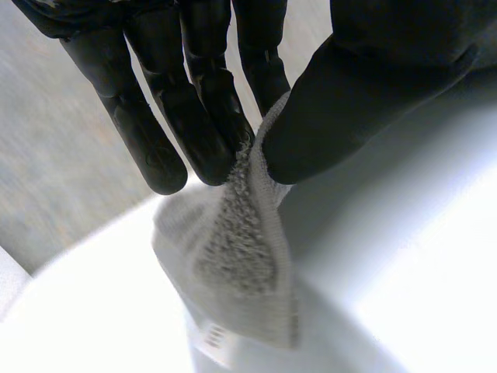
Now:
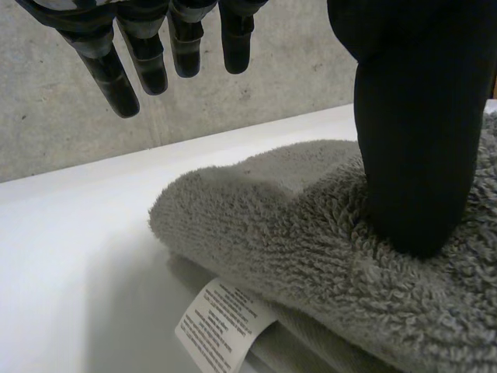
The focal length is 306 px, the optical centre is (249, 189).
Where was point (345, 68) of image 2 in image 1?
out of view
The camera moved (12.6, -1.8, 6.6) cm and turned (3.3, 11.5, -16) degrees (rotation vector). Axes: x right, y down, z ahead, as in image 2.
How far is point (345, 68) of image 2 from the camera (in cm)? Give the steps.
Same point in image 1: out of view, so can't triangulate
Estimated depth ≈ 79.6 cm
